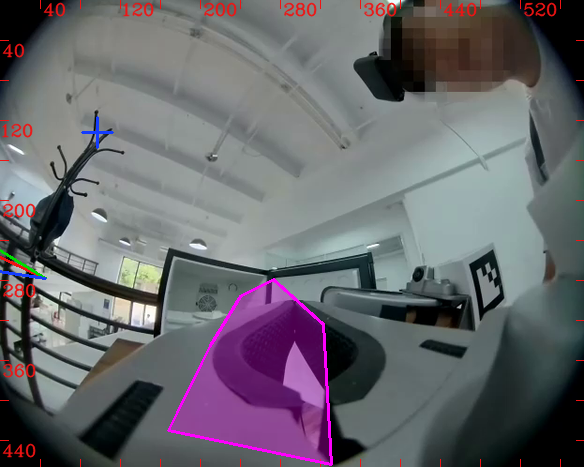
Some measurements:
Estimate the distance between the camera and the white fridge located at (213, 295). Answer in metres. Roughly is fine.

Roughly 0.7 m.

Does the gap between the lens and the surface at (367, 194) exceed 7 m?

no

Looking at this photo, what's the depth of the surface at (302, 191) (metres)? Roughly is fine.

I'd say 3.9 m.

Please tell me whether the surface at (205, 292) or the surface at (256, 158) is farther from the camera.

The surface at (256, 158) lies farther out.

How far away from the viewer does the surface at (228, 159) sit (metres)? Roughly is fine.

Roughly 3.5 m.

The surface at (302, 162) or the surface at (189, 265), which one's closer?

Looks like the surface at (189, 265).

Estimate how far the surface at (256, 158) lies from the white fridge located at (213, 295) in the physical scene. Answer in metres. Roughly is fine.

It's about 3.7 m.

